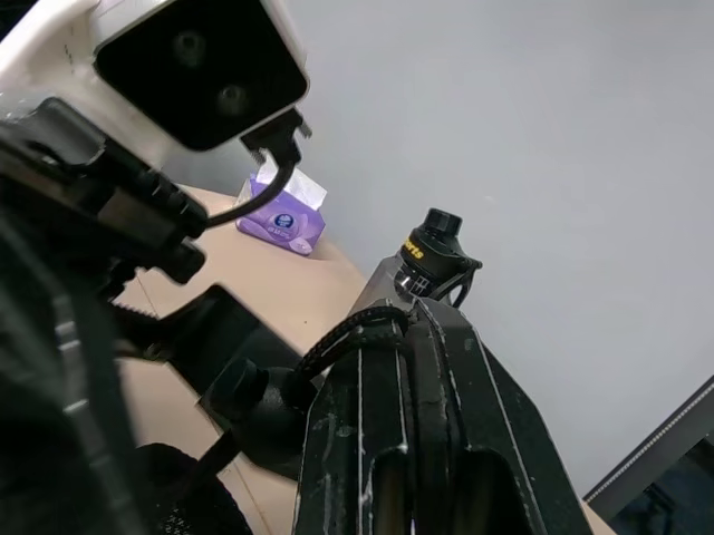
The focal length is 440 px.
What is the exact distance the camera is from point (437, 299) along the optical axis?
0.430 metres

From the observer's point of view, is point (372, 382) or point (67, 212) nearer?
point (372, 382)

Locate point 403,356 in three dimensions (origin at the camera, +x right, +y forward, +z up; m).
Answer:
(0.009, 0.075, -0.015)

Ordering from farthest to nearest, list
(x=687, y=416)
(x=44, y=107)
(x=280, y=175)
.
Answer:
(x=687, y=416), (x=280, y=175), (x=44, y=107)

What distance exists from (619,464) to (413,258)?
54.8cm

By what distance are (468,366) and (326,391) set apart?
2.3 centimetres

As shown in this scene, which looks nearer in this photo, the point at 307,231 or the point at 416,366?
the point at 416,366

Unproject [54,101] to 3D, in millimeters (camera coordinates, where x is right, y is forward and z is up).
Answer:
(-65, 94, 37)

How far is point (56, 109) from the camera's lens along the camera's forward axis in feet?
0.306

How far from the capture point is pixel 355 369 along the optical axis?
0.234 ft

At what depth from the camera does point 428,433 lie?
0.062 m

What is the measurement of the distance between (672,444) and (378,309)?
2.589 feet

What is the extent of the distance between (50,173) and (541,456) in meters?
0.109

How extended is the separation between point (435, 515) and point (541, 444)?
0.71 inches

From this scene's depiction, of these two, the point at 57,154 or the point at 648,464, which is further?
the point at 648,464

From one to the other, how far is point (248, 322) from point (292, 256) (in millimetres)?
523

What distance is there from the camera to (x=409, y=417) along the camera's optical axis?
0.209ft

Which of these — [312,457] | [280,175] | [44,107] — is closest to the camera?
[312,457]

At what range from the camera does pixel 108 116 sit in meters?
0.114

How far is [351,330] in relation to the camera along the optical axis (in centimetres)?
8.1

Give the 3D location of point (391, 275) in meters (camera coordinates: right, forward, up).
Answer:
(0.041, 0.463, -0.007)

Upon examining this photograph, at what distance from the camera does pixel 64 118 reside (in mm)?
94

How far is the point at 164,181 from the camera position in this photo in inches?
4.34
